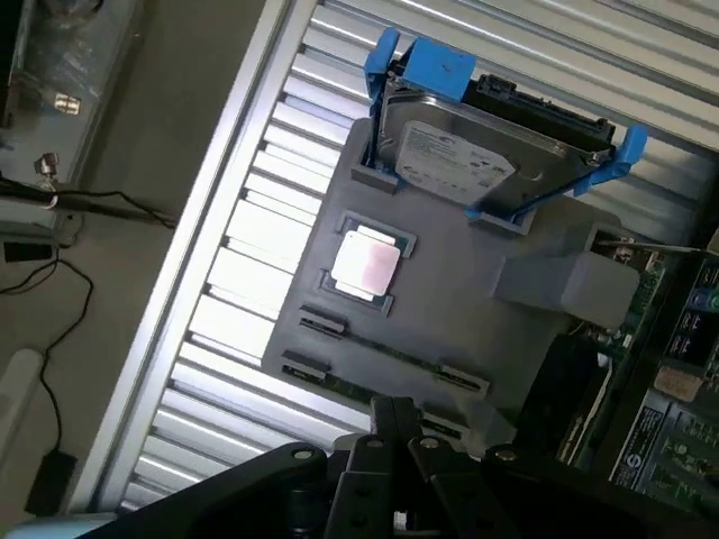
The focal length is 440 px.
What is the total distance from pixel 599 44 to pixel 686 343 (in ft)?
0.761

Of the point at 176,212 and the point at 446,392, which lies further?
the point at 176,212

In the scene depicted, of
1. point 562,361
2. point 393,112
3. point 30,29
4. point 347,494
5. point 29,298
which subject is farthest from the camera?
point 29,298

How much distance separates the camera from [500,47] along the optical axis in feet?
1.116

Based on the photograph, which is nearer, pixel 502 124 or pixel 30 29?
pixel 502 124

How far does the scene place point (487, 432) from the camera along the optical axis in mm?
329

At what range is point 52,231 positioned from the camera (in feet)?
3.579

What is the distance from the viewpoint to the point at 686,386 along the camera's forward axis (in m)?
0.286

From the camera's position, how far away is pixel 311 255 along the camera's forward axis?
0.333 metres

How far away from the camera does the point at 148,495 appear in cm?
34.8

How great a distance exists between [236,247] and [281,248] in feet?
0.121

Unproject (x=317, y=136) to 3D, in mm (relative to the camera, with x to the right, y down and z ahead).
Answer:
(-32, -107, 341)

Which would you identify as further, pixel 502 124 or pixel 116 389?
pixel 116 389

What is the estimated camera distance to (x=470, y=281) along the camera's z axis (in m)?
0.330

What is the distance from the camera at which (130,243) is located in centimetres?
121.0

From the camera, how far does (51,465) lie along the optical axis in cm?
122.4

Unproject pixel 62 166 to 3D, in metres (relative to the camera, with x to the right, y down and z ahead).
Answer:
(-0.714, -0.260, 1.054)

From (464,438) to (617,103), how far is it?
0.278 m

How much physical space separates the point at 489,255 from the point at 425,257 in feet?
0.157

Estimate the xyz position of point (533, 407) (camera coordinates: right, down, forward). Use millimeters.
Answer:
(118, 90, 297)

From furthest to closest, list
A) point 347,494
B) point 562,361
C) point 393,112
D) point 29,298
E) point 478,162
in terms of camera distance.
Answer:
point 29,298 > point 562,361 > point 478,162 > point 393,112 > point 347,494

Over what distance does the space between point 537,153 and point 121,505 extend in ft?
1.280

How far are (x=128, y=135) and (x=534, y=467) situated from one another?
52.87 inches
